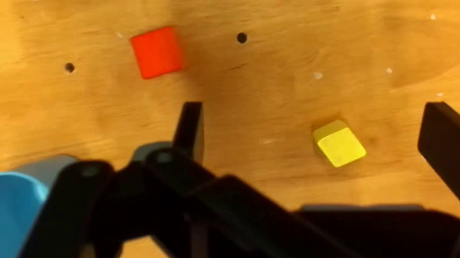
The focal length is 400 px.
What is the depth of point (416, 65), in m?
0.357
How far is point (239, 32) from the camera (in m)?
0.364
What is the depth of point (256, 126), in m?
0.370
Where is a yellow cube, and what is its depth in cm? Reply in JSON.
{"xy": [342, 147], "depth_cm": 34.9}
